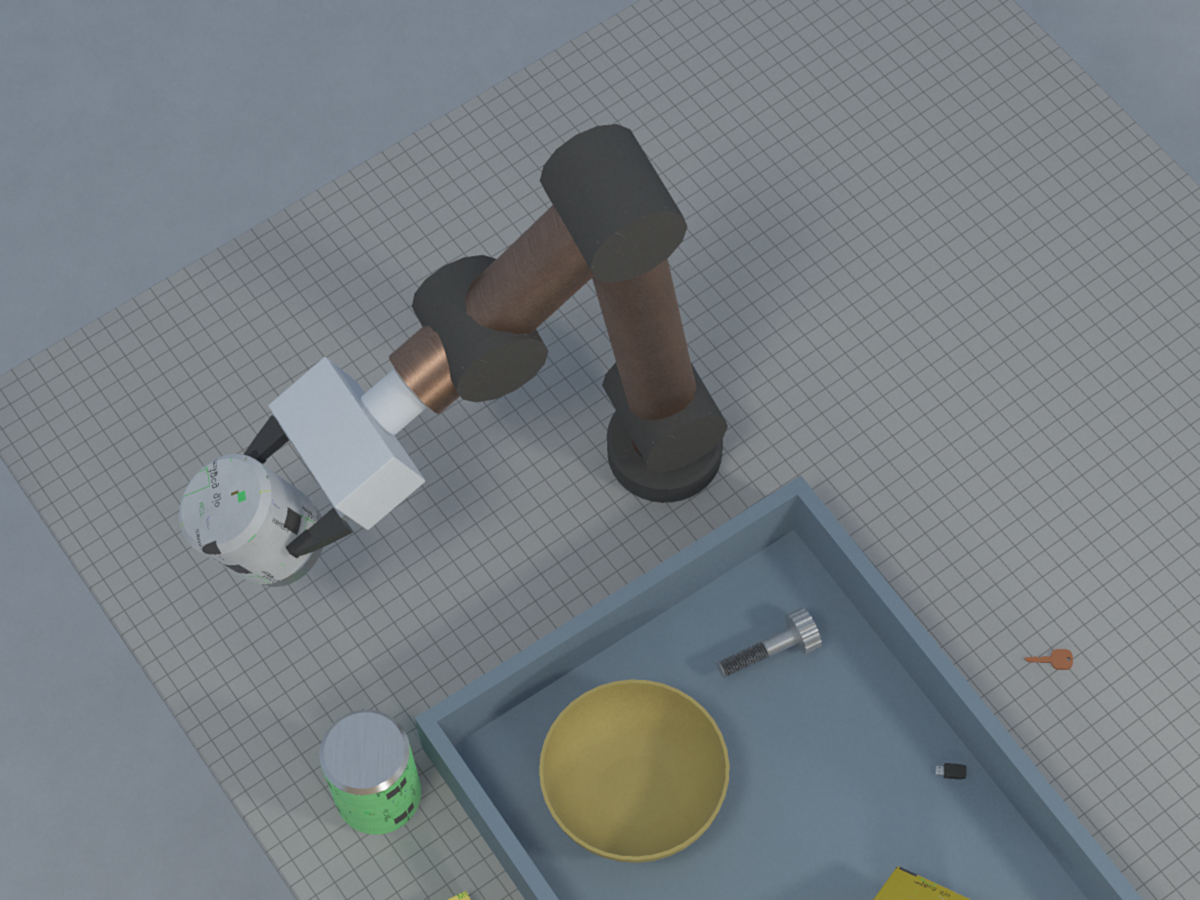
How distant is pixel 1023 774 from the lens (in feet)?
6.460

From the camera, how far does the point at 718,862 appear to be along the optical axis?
79.37 inches

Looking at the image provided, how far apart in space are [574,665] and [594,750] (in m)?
0.082

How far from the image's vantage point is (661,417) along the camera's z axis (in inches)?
81.45

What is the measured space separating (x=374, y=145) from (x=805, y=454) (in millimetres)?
1166

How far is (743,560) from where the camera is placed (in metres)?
2.141

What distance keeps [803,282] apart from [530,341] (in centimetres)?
47.1

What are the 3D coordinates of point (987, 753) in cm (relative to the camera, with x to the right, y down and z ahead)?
(32.6, 25.6, 201.8)

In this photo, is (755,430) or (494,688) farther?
(755,430)

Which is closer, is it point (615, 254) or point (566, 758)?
point (615, 254)

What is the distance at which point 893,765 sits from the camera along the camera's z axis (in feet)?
6.730

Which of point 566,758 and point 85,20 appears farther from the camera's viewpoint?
point 85,20

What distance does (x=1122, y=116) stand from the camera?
2.357m

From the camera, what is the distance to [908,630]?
2.031 m

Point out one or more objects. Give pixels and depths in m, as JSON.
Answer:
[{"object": "bowl", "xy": [634, 770], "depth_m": 2.051}, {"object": "bolt", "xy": [783, 640], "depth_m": 2.079}]

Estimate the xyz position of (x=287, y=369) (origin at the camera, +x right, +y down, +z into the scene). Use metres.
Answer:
(-0.294, -0.076, 2.250)

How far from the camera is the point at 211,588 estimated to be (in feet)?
7.048

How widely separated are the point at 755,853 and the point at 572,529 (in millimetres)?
343
